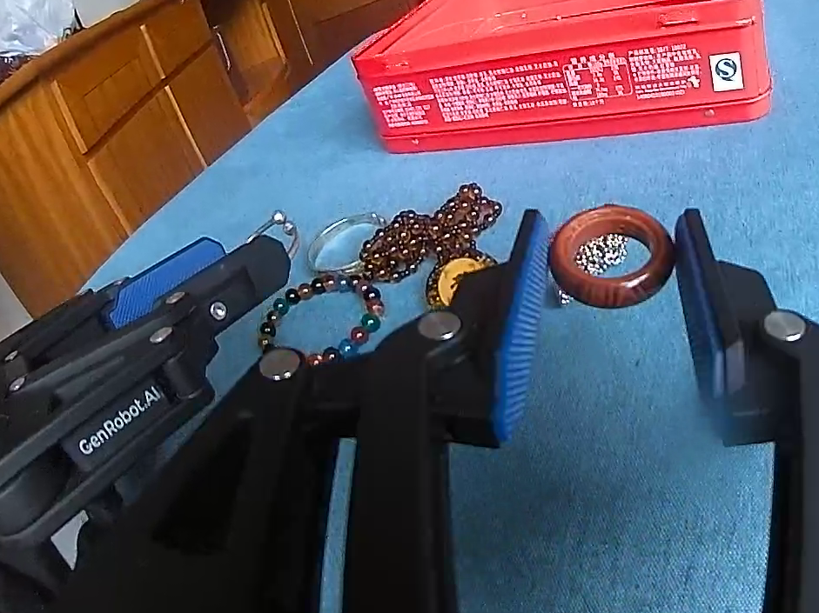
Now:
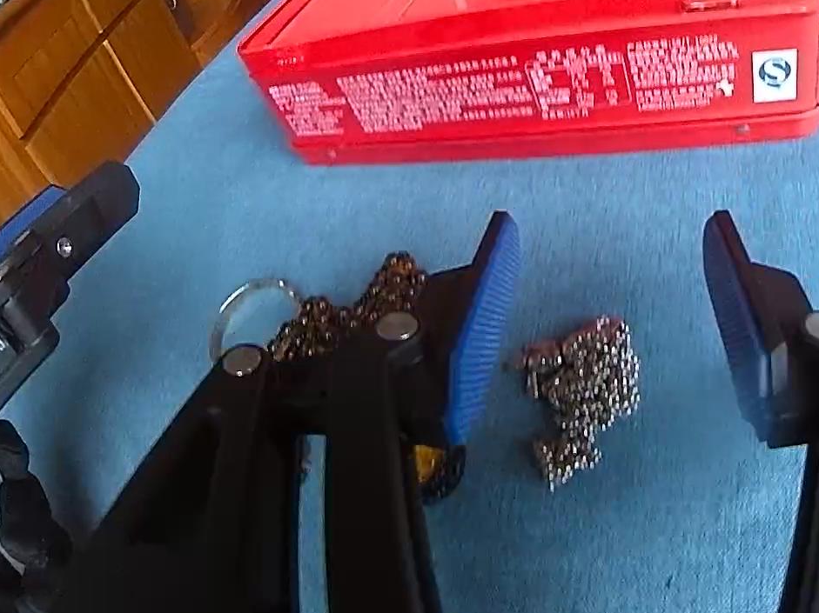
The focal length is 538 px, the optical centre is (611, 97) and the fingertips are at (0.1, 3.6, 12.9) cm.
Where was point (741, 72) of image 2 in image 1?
[704, 70]
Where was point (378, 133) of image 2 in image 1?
[454, 122]
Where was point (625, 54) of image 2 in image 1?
[627, 58]
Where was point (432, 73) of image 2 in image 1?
[500, 74]
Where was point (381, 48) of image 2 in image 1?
[467, 55]
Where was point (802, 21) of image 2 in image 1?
[740, 32]
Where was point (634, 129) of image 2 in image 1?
[635, 113]
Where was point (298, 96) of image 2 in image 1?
[396, 94]
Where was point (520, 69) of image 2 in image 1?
[559, 70]
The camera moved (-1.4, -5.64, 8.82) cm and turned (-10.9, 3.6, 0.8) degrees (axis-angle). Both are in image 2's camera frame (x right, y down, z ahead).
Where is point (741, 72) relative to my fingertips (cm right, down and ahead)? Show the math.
Match in image 1: (704, 70)
Lens distortion: small
Corrected for the turn = (704, 70) rotated by (10.9, -3.6, -0.8) degrees = (670, -35)
Parallax in y = -35 − 72 = -107 px
Pixels from centre = -35 − 97 = -132 px
Depth = (focal length × move down − pixels from centre × move ahead) ÷ parallax = (538 × (-5.64) − (-132) × 8.82) ÷ (-107) = (-3034.32 − (-1164.24)) ÷ (-107) = -1870.08 ÷ (-107) = 17.5 cm
Right of the camera = (x − centre x) × depth ÷ focal length = (741 − 611) × 17.5 ÷ 538 = 4.2 cm
Down from the camera = (y − centre y) × depth ÷ focal length = (72 − 97) × 17.5 ÷ 538 = -0.8 cm
From the fingertips = (right, down, depth) − fingertips = (4.2, -0.8, 17.5) − (0.1, 3.6, 12.9) = (4.1, -4.4, 4.6) cm
Between the fingers? no
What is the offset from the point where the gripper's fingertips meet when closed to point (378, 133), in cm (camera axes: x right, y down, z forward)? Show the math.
Match in image 1: (454, 122)
Lens distortion: small
Corrected for the turn = (454, 122) rotated by (10.9, -3.6, -0.8) degrees = (415, 21)
Parallax in y = 21 − 133 = -112 px
Pixels from centre = 21 − 97 = -76 px
Depth = (focal length × move down − pixels from centre × move ahead) ÷ parallax = (538 × (-5.64) − (-76) × 8.82) ÷ (-112) = (-3034.32 − (-670.32)) ÷ (-112) = -2364 ÷ (-112) = 21.1 cm
Right of the camera ≈ -9.8 cm
Down from the camera ≈ 1.5 cm
From the fingertips = (right, down, depth) − fingertips = (-9.8, 1.5, 21.1) − (0.1, 3.6, 12.9) = (-9.9, -2.1, 8.2) cm
Between the fingers? no
